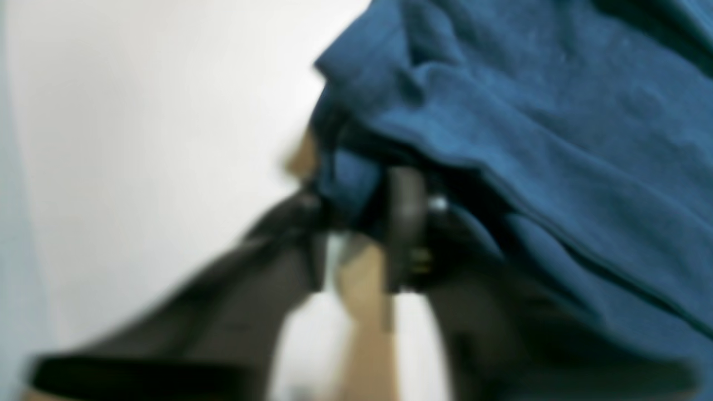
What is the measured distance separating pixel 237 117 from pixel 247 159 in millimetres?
16

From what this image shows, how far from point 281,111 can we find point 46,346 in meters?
0.116

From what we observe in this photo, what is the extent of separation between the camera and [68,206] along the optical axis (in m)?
0.105

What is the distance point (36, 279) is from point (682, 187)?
26.3 centimetres

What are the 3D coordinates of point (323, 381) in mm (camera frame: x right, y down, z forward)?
(-15, 68, 114)

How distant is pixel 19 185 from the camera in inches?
4.08

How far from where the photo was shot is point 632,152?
134 mm

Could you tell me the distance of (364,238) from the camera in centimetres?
11.1

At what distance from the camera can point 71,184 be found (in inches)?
4.16

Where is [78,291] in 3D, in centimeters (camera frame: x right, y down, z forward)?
(-9.9, 3.0, 10.4)

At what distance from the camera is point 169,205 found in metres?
0.109

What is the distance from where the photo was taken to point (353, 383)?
11.5 cm

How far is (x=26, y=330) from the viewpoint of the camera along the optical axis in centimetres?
10.1

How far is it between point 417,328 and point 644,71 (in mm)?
153

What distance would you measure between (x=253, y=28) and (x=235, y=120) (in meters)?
0.037

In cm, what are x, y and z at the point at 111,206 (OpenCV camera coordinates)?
(-8.9, 0.1, 10.7)

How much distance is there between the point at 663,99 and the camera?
13.5 cm
